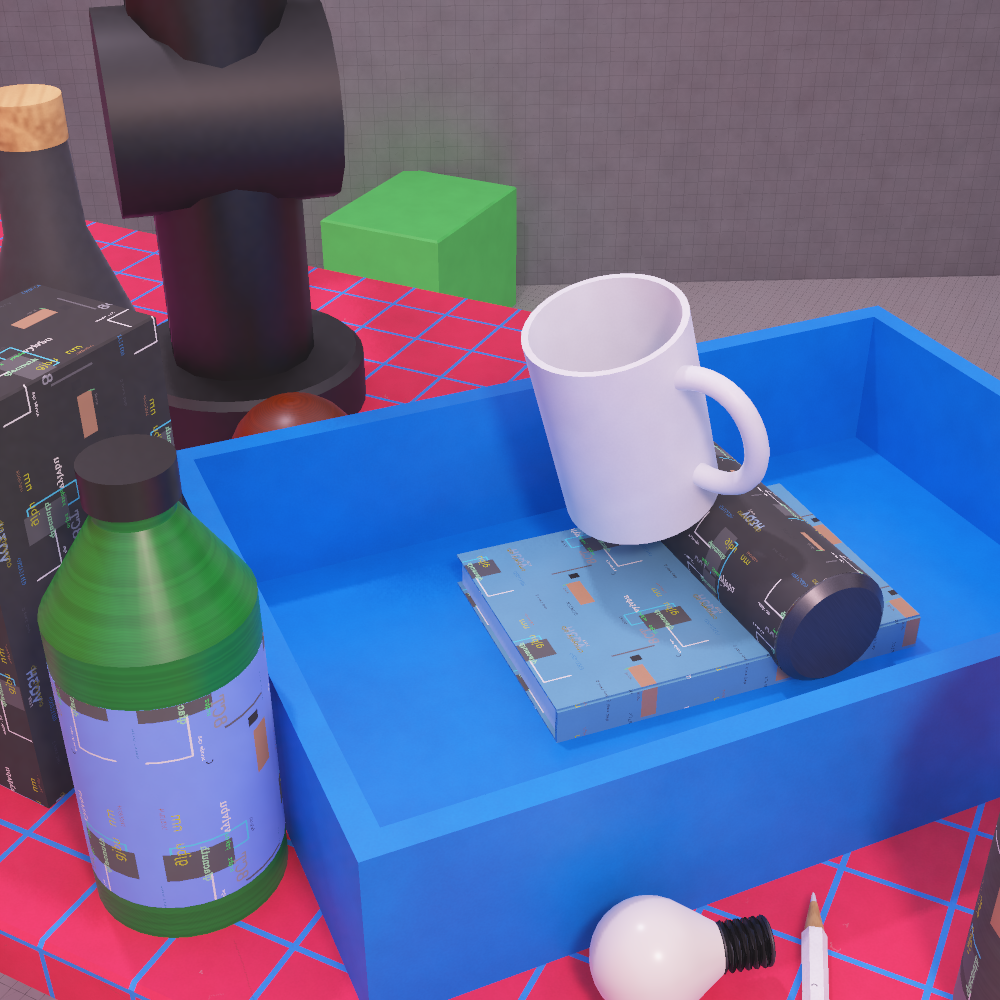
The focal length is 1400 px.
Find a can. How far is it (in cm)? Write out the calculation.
Pixel: (782, 580)
Edge pixels: (714, 503), (858, 657)
Span in the image = √((858 - 714)² + (657 - 503)²) = 211 px
Real span ≈ 9.0 cm
Depth = focal length × real span / span in the image = 1400 × 9.0 / 211 = 59.7 cm
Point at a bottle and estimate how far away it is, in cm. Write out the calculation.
Pixel: (164, 701)
Edge pixels: (56, 707), (266, 662)
Span in the image = √((266 - 56)² + (707 - 662)²) = 215 px
Real span ≈ 6.7 cm
Depth = focal length × real span / span in the image = 1400 × 6.7 / 215 = 43.6 cm
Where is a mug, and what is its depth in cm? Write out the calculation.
Pixel: (633, 412)
Edge pixels: (612, 274), (683, 530)
Span in the image = √((683 - 612)² + (530 - 274)²) = 266 px
Real span ≈ 11.5 cm
Depth = focal length × real span / span in the image = 1400 × 11.5 / 266 = 60.5 cm
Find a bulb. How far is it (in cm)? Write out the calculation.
Pixel: (672, 950)
Edge pixels: (590, 947), (774, 947)
Span in the image = 774 - 590 = 184 px
Real span ≈ 5.9 cm
Depth = focal length × real span / span in the image = 1400 × 5.9 / 184 = 44.9 cm
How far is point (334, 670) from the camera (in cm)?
59.7
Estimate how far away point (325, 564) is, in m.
0.662
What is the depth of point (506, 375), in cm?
83.6
